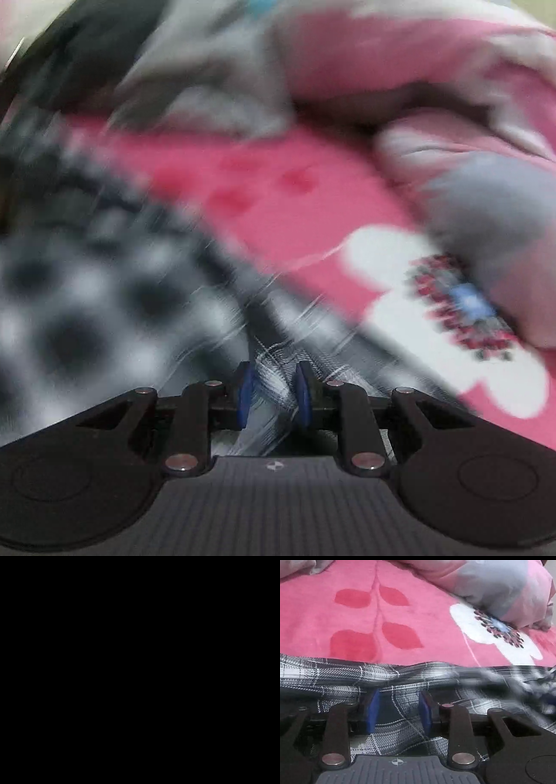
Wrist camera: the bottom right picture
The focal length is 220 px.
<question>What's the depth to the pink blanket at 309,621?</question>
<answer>178 millimeters</answer>
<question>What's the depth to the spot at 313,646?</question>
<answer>161 millimeters</answer>
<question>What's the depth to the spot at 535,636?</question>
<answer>488 millimeters</answer>
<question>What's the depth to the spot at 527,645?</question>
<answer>406 millimeters</answer>
